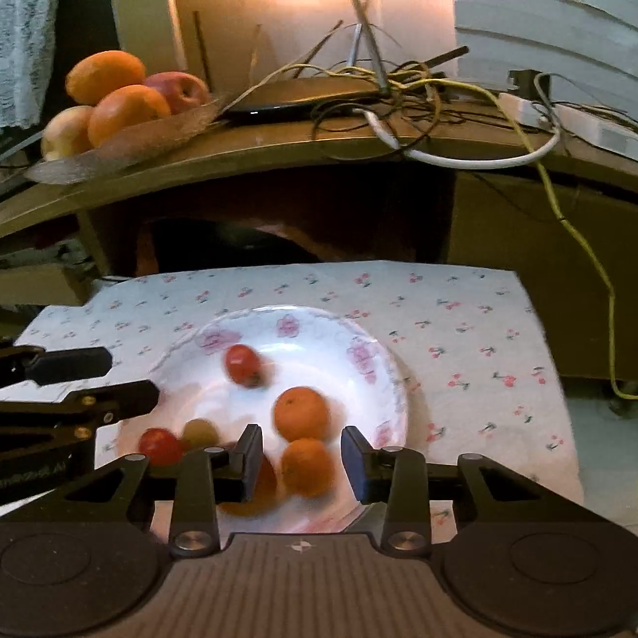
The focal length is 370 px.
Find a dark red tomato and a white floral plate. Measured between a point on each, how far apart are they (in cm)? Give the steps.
Dark red tomato: pixel (241, 362), depth ≈ 24.3 cm
White floral plate: pixel (315, 348), depth ≈ 26.1 cm
Offset in the image plane ≈ 5.1 cm
Depth offset = 26.1 - 24.3 = 1.8 cm
Distance = √(offset in the image plane² + depth offset²) = √(5.1² + 1.8²) = 5.4 cm
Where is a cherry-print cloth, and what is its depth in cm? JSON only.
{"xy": [462, 331], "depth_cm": 26.9}
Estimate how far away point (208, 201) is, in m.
0.403
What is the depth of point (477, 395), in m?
0.227
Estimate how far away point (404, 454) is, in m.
0.094
